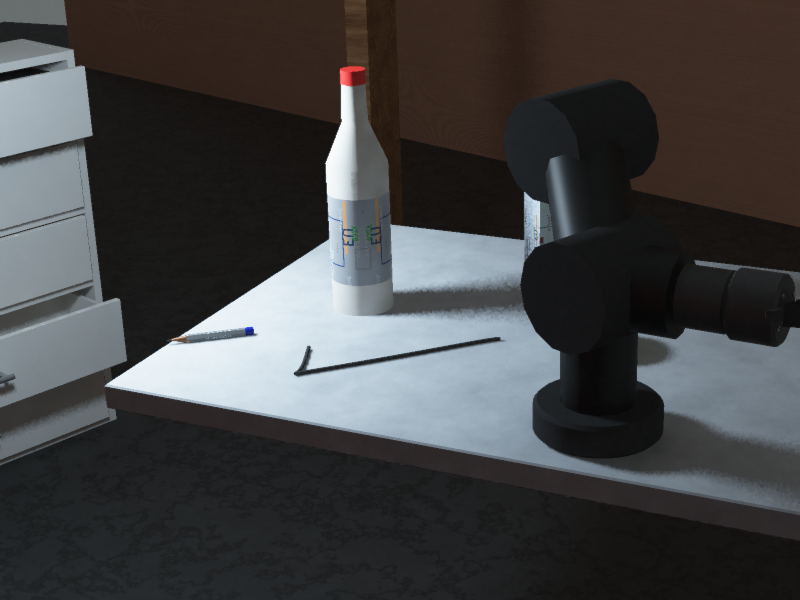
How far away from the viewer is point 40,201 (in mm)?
2697

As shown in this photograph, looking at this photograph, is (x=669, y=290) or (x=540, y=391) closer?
(x=669, y=290)

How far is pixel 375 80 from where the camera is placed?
2993 mm

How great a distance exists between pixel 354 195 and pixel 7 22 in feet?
20.389

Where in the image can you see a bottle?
[359, 208]

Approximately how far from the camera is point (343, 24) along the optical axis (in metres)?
5.045

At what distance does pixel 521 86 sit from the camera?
4.537 meters

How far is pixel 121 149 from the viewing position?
4.980 metres

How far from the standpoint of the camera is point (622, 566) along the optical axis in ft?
7.782

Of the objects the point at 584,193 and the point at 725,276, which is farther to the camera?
the point at 584,193

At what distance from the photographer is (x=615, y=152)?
1.313 meters

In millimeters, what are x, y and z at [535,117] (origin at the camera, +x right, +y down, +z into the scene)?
(126, -170, 1330)

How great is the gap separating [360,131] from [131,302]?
1.997m

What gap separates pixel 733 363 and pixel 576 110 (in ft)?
1.422

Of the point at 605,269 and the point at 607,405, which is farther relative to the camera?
the point at 607,405

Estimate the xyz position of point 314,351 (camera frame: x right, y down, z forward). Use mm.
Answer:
(-100, 60, 1670)

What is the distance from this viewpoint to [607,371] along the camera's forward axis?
4.563 feet

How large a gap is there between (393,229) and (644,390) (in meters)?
0.701
